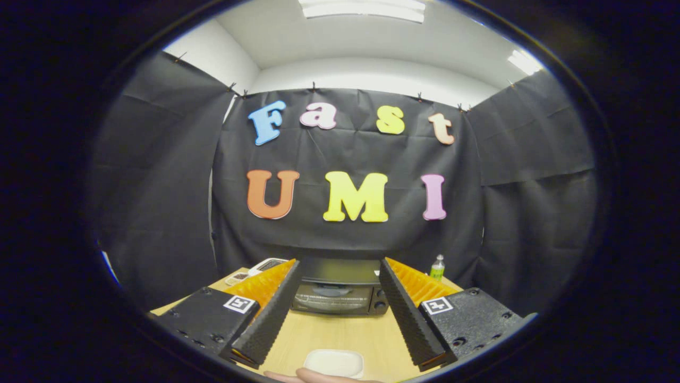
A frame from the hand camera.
<question>Which is nearer to us in this shot, the black toaster oven at x=338, y=291 or the spot at pixel x=438, y=110?</question>
<answer>The closer one is the black toaster oven at x=338, y=291.</answer>
<question>Check if the spot at pixel x=304, y=218 is closer to camera than the green label at x=437, y=267. Write 1 for yes and 0 for no.</question>
<answer>0</answer>
<question>What is the true 3D distance from the spot at pixel x=267, y=302 to the black toaster oven at x=338, y=291 in centimeters?</question>
<answer>Approximately 41.6 centimetres.</answer>
<question>How much distance separates the camera from the spot at pixel x=262, y=135 in centimeters?</question>
<answer>Roughly 98.0 centimetres.</answer>
